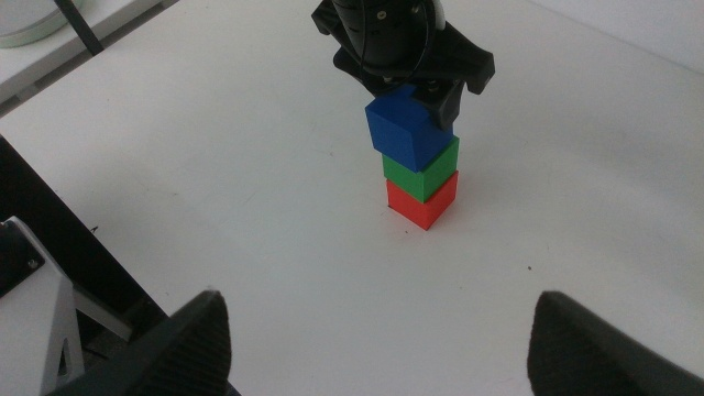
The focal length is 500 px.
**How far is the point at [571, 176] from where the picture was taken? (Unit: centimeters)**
52.0

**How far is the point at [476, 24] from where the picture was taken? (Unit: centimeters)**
66.5

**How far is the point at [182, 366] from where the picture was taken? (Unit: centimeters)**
9.2

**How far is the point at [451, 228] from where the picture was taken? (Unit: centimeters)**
49.8

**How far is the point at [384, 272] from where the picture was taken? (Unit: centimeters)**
47.7

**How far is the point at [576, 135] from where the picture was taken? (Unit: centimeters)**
55.0

